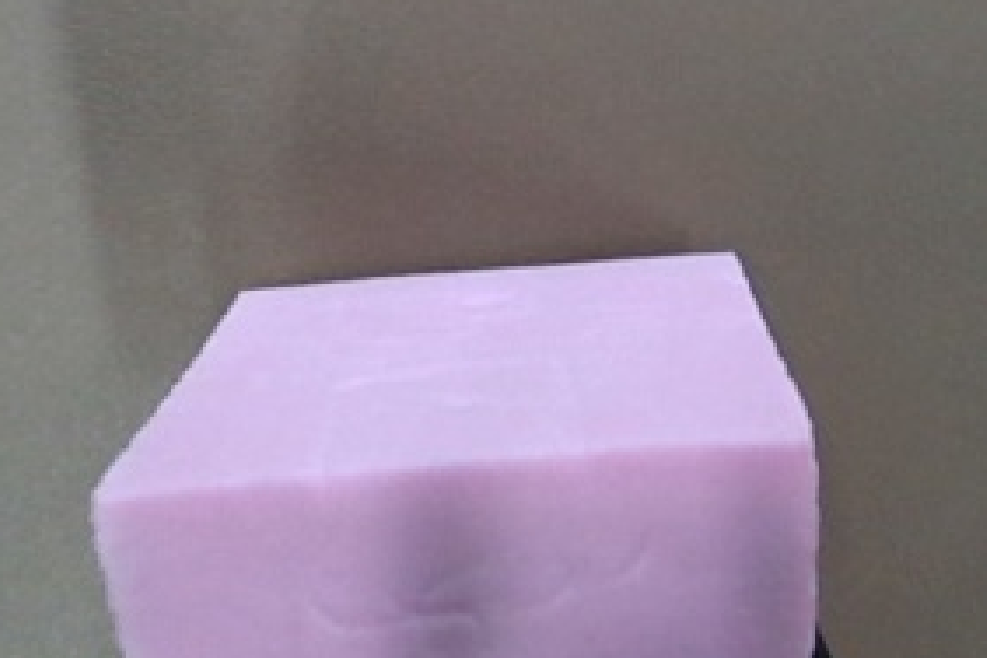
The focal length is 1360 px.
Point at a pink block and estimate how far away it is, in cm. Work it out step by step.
Position in the image: (456, 540)
Opposite edges: (117, 616), (813, 616)
Size in the image = 813 − 117 = 696 px
Physical size ≈ 5.8 cm
Distance from the camera = focal length × physical size / size in the image = 1360 × 5.8 / 696 = 11.3 cm
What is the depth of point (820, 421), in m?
0.180
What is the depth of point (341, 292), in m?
0.162
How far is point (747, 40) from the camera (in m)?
0.169
